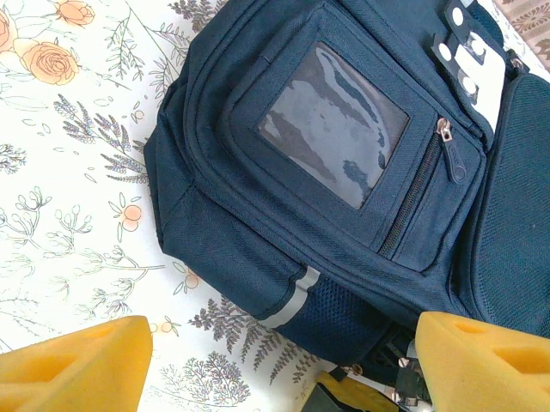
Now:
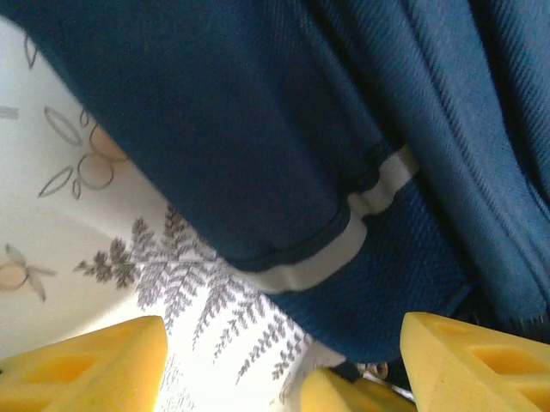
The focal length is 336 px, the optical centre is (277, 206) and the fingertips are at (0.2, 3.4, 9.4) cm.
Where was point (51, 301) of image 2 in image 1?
[180, 337]
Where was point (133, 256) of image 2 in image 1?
[209, 315]
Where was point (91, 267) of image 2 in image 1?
[193, 321]
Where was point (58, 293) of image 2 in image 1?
[182, 333]
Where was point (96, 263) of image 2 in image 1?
[195, 320]
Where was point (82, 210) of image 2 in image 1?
[188, 298]
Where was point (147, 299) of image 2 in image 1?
[217, 335]
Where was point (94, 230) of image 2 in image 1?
[193, 306]
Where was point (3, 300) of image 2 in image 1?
[165, 337]
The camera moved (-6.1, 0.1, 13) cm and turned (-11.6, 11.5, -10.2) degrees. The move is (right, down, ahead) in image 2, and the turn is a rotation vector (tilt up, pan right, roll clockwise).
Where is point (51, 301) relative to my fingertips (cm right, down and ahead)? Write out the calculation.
In image 1: (180, 337)
Lens distortion: small
Without the rotation = (180, 337) rotated by (11.6, -11.5, 10.2) degrees = (92, 246)
Disparity in y = 246 - 301 = -55 px
Pixels from centre = 246 - 206 = 40 px
Depth = (focal length * move down - pixels from centre * move ahead) / disparity = (336 * 0.1 - 40 * 13) / (-55) = (33.6 - 520) / (-55) = -486.4 / (-55) = 8.8 cm
Right of the camera = (x - centre x) * depth / focal length = (51 - 277) * 8.8 / 336 = -5.9 cm
Down from the camera = (y - centre y) * depth / focal length = (301 - 206) * 8.8 / 336 = 2.5 cm
Offset = (right, down, depth) - fingertips = (-5.9, 2.5, 8.8) - (0.2, 3.4, 9.4) = (-6.1, -0.9, -0.6) cm
Is that point where the fingertips would close? no
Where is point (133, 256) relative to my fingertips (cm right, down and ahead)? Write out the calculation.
In image 1: (209, 315)
Lens distortion: small, but the parallax is too slight for a reliable depth
Depth by eye ~ 10.4 cm
Right of the camera = (x - centre x) * depth / focal length = (133 - 277) * 10.4 / 336 = -4.5 cm
Down from the camera = (y - centre y) * depth / focal length = (256 - 206) * 10.4 / 336 = 1.5 cm
Offset = (right, down, depth) - fingertips = (-4.5, 1.5, 10.4) - (0.2, 3.4, 9.4) = (-4.7, -1.9, 1.0) cm
Is that point where the fingertips would close? no
